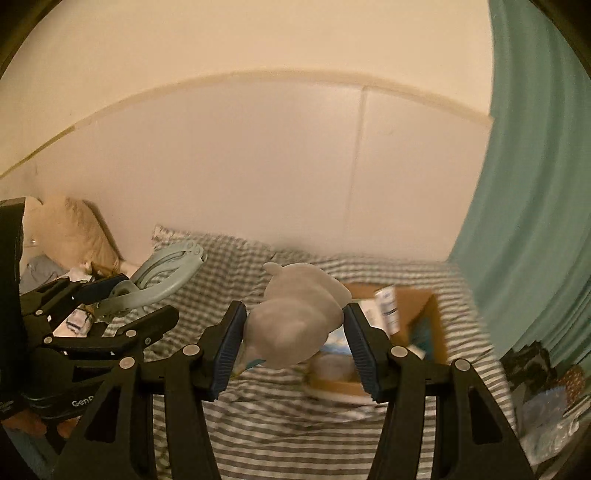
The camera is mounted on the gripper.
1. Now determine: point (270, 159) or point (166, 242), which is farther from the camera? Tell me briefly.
Depth comparison of point (270, 159) and point (166, 242): the farther is point (166, 242).
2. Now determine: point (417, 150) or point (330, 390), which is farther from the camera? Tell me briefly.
Depth comparison of point (417, 150) and point (330, 390): the farther is point (417, 150).
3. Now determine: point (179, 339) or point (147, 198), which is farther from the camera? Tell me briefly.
Depth comparison of point (179, 339) and point (147, 198): the farther is point (147, 198).
